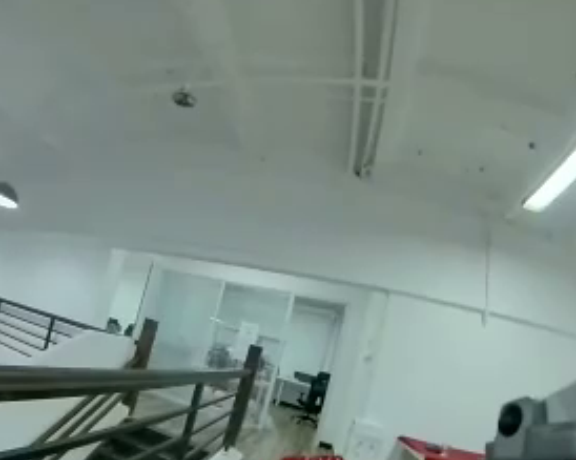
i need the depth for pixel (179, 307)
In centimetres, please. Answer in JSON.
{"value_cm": 570.0}

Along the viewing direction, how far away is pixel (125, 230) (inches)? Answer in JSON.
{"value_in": 164.3}

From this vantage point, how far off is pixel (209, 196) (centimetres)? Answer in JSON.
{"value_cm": 416.0}

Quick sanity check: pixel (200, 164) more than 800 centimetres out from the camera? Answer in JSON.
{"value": false}

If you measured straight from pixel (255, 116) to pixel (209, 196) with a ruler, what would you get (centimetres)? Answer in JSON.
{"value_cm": 117.0}

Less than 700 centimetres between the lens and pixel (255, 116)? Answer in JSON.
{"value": true}

